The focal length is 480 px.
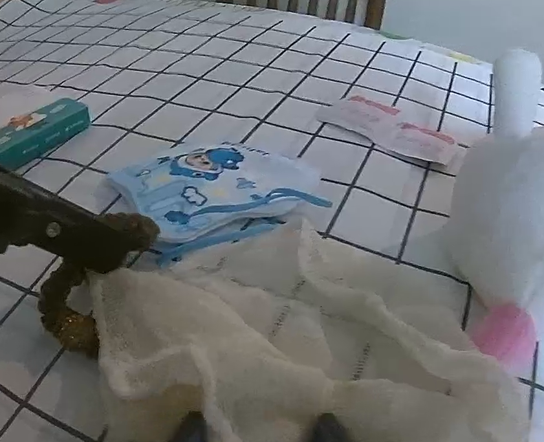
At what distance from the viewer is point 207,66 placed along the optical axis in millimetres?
401

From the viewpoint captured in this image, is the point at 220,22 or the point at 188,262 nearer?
the point at 188,262

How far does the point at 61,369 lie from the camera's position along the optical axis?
17.4 centimetres

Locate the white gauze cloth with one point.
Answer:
(274, 325)

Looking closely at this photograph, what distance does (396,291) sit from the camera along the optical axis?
20.6cm

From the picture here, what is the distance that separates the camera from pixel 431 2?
1036mm

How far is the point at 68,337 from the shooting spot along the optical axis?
171mm

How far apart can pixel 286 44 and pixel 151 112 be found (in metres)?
0.17

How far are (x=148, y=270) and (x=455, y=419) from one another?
14.6cm

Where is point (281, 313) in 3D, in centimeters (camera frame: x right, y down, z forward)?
(0.4, 3.8, 19.6)

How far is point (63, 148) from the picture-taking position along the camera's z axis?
0.30 m

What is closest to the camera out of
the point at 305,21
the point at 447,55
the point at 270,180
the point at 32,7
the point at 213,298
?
the point at 213,298

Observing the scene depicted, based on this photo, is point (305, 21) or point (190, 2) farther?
point (190, 2)

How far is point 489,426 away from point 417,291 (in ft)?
0.32

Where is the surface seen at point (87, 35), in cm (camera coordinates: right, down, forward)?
(-19.8, -21.2, 47.8)

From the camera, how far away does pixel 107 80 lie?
0.39 meters

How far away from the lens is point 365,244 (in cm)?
23.9

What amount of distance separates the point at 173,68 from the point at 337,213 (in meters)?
0.23
